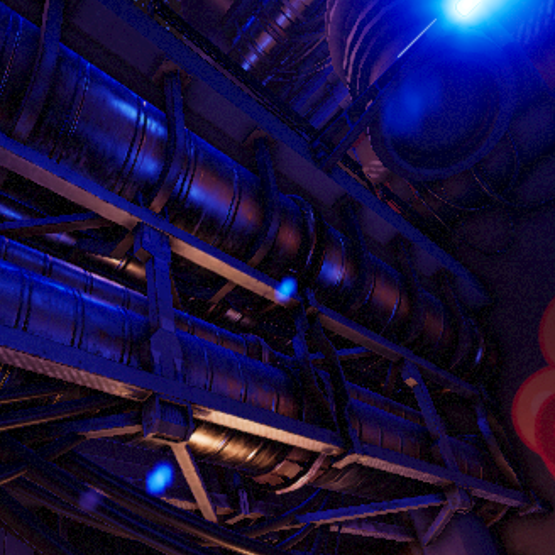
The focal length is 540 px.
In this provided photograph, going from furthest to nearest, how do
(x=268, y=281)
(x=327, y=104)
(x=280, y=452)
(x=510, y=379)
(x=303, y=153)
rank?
(x=327, y=104), (x=510, y=379), (x=303, y=153), (x=268, y=281), (x=280, y=452)

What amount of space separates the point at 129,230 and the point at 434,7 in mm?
8503

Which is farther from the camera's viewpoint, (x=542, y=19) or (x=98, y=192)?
(x=542, y=19)

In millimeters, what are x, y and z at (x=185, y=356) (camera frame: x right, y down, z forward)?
(-945, 816, 5363)

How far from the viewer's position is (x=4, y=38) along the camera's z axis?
5.28 meters

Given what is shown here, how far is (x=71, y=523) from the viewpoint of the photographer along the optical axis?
312 inches

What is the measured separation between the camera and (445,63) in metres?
10.3

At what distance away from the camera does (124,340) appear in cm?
488

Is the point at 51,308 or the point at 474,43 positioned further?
the point at 474,43

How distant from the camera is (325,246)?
7899 millimetres

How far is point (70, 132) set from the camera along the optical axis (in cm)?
563

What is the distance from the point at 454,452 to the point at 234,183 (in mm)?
5501

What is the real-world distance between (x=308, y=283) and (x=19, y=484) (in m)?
4.61

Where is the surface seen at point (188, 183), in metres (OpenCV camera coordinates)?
(-1.06, -1.04, 6.53)

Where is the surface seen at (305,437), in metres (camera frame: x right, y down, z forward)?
(0.28, 1.69, 5.51)

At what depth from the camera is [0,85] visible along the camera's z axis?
17.1 ft

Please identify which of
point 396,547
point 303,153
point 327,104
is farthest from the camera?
point 327,104

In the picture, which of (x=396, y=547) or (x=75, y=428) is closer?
(x=75, y=428)

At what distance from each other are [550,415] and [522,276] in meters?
3.05

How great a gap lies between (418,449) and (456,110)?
21.4 ft

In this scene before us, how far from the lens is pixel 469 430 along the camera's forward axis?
37.0 ft

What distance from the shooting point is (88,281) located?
241 inches

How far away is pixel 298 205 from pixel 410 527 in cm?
622
